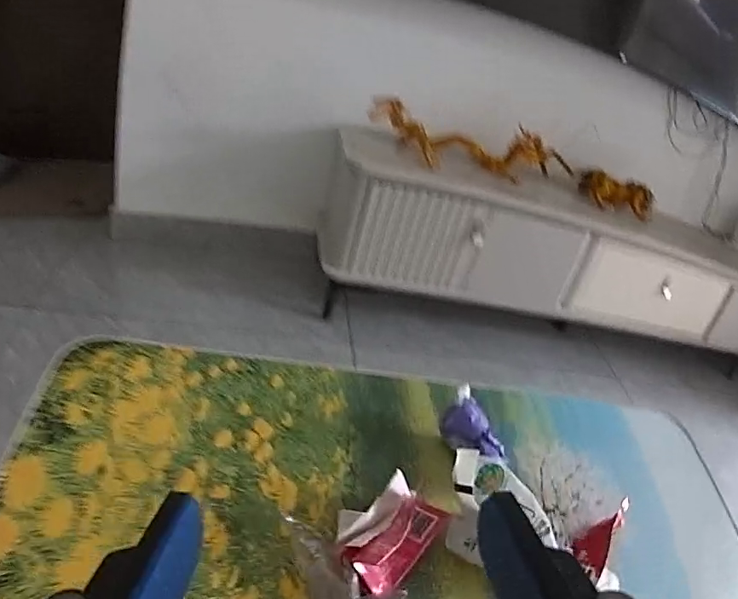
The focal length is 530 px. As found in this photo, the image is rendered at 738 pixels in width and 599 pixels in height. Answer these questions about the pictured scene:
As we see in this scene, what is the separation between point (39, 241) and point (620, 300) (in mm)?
1680

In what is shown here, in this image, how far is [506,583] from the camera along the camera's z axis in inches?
3.49

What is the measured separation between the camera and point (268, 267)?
1.426m

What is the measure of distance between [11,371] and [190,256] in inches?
24.18

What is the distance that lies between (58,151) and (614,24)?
1987mm

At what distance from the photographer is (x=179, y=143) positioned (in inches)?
51.10

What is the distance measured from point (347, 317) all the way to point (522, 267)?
457mm

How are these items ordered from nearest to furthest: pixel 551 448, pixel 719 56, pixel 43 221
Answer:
1. pixel 551 448
2. pixel 719 56
3. pixel 43 221

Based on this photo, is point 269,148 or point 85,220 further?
point 85,220

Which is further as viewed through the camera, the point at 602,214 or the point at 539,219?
the point at 602,214

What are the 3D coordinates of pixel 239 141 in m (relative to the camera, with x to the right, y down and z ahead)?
(-0.335, -0.424, 1.310)

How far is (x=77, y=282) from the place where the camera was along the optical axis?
1.199 meters

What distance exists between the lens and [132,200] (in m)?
1.374

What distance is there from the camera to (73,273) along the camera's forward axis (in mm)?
1228

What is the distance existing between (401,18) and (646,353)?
49.66 inches

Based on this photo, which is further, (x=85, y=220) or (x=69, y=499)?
(x=85, y=220)

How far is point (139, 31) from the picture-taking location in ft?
3.672

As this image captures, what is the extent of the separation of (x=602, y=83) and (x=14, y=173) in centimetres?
206.2

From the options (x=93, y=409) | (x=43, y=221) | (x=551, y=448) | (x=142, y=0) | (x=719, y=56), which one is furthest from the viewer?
(x=43, y=221)

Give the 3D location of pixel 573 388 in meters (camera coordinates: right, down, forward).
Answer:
(0.539, 0.221, 1.291)

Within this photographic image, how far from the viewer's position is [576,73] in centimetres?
127.3

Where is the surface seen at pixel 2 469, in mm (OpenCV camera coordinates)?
(-231, 101, 259)

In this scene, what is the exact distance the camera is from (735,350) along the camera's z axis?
151.4cm
